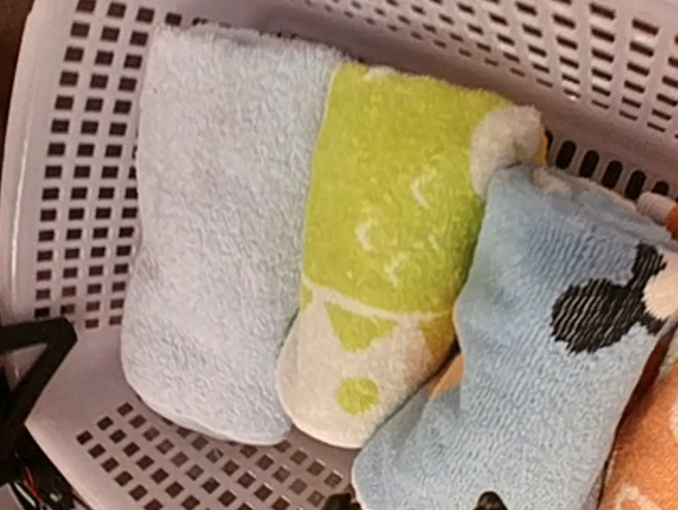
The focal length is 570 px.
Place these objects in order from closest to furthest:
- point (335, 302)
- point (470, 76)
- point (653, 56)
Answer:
point (653, 56), point (335, 302), point (470, 76)

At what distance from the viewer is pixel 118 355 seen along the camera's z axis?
295 mm

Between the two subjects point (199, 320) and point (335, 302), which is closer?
point (335, 302)

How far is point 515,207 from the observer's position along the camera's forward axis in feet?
0.484

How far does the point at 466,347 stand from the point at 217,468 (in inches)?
6.36

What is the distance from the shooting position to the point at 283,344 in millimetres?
225

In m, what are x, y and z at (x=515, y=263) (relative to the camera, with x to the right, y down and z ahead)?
(0.046, 0.003, 0.145)

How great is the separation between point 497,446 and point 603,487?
48mm

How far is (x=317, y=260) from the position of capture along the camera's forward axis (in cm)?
19.2

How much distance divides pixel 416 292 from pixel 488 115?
0.192ft

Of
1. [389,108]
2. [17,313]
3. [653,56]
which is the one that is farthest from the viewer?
[17,313]

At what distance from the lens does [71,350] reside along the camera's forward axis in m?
0.276

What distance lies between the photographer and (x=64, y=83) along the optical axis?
213 millimetres

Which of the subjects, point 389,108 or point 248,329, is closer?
point 389,108

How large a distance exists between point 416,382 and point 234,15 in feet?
0.576

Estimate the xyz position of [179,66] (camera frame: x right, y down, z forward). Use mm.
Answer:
(-61, -69, 201)

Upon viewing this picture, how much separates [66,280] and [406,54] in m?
0.190

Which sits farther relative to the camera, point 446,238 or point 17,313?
point 17,313

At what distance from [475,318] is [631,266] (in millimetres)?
49

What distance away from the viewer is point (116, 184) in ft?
0.834

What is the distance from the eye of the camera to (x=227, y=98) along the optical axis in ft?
0.654

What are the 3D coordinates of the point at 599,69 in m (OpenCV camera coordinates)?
(0.074, -0.052, 0.144)

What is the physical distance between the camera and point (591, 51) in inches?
5.28
